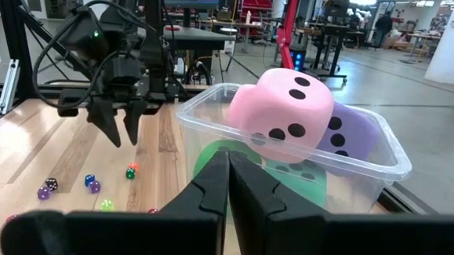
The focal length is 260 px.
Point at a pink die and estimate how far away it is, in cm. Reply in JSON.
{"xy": [280, 108], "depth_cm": 25.0}
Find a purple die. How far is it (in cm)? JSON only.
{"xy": [350, 138], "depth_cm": 31.4}
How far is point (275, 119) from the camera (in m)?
0.257
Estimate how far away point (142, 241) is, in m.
0.036
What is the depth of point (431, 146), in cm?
256.0
